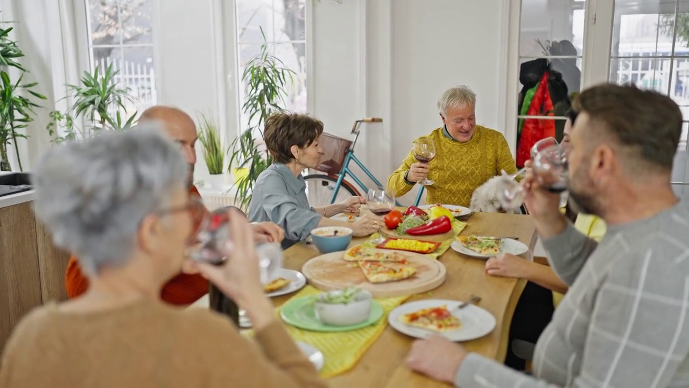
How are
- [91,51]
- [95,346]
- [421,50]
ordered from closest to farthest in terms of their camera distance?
1. [95,346]
2. [421,50]
3. [91,51]

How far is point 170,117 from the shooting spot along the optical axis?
1.99 meters

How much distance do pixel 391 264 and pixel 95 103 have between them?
3.75 meters

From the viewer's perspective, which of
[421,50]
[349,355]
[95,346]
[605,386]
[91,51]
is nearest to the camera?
[95,346]

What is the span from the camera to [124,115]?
5.43m

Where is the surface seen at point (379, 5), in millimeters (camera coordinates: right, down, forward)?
(257, -1373, 4492)

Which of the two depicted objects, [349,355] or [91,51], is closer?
[349,355]

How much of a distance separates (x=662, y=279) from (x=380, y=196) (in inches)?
56.8

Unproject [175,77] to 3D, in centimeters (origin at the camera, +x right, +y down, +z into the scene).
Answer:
(-138, -95, 504)

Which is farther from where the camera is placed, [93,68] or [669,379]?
[93,68]

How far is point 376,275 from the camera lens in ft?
5.97

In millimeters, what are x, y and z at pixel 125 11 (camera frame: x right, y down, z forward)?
(-1861, -1549, 5234)

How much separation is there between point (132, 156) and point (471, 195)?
9.38 feet

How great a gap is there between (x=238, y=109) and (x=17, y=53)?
1.73 meters

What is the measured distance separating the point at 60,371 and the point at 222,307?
57 centimetres

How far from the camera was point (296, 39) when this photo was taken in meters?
4.88

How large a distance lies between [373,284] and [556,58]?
126 inches

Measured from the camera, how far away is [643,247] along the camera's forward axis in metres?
1.19

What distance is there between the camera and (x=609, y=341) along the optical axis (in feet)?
3.79

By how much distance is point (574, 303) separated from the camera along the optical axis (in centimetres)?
129

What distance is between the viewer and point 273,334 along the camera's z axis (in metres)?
1.06

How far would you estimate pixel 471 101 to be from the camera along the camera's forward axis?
348 centimetres

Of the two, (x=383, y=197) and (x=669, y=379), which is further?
(x=383, y=197)
